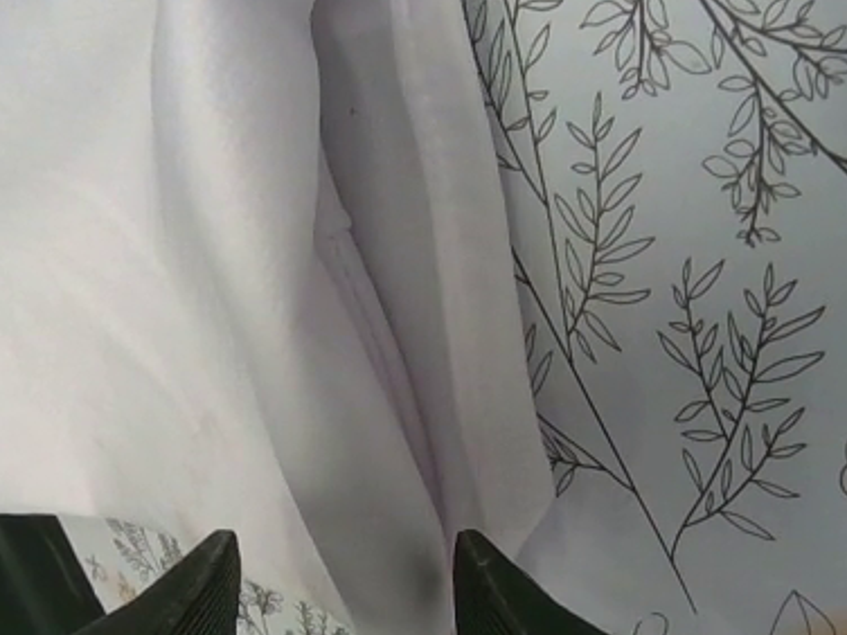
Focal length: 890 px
[request] Distance the end effector must still advance to draw even with the white fabric seen at (48, 88), in centimetres? Tell me briefly.
[reply] Something like 6.3 cm.
[request] Before grasping the white fabric seen at (48, 88), should you move the gripper right? Yes or no?
[reply] no
